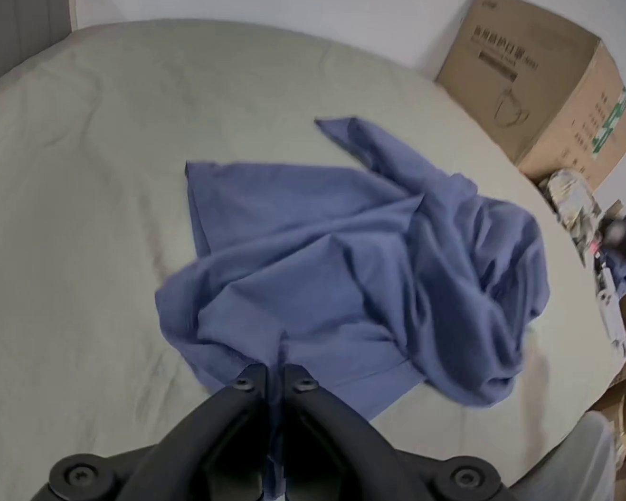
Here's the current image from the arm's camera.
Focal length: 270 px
Prompt: What's the distance between the point at <95, 316> and the point at <312, 158>? Measure in centimetres. Round it.
Response: The distance is about 26 cm.

Prompt: How far away from the viewer does the point at <90, 342> sit? Measure in centimetres. Round it.
Response: It's 12 cm away.

Prompt: Depth of the point at <376, 75> from the viewer? Measure in centimetres. Round it.
Response: About 62 cm from the camera.

Prompt: Could you check which is nearer to the camera, the point at <95, 316> or the point at <198, 102>?
Response: The point at <95, 316> is nearer.

Prompt: Does the point at <492, 183> appear deeper in the image than the point at <312, 158>? Write 1 for yes and 0 for no.
Response: 1

Prompt: For the log: distance between the point at <90, 342> and the point at <198, 102>? Measure in centimetres. Round it.
Response: About 31 cm, straight-line.

Prompt: please estimate depth for the point at <485, 80>
Measure in centimetres. Round it.
Response: The depth is 69 cm.

